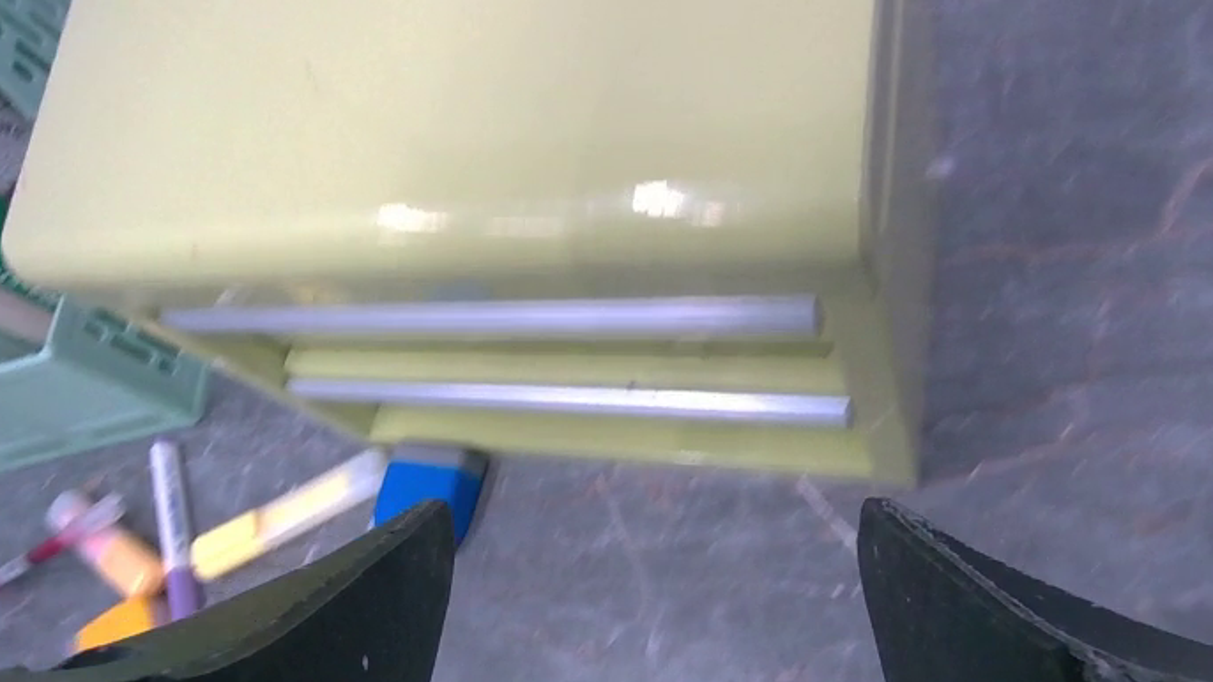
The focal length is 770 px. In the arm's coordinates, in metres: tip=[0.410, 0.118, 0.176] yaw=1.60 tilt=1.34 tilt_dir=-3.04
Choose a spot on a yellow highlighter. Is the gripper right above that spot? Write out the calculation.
Yellow highlighter: pixel (262, 529)
Where the gripper would land: (797, 645)
Offset right in the picture ~ -0.263 m
Offset up in the picture ~ 0.070 m
Picture right, in the arm's axes = (cos(yaw), sin(yaw)) = (cos(1.60), sin(1.60)) = (-0.029, 1.000)
Picture up, in the arm's axes = (-sin(yaw), cos(yaw)) = (-1.000, -0.029)
Move = offset right * picture right + offset up * picture up = -0.263 * (-0.029, 1.000) + 0.070 * (-1.000, -0.029) = (-0.062, -0.265) m
New position = tip + move = (0.410, 0.118) + (-0.062, -0.265) = (0.348, -0.147) m
Distance to move = sqrt((-0.062)**2 + (-0.265)**2) = 0.272 m
Lined up (within 0.02 m)? 0.272 >= 0.02, so no
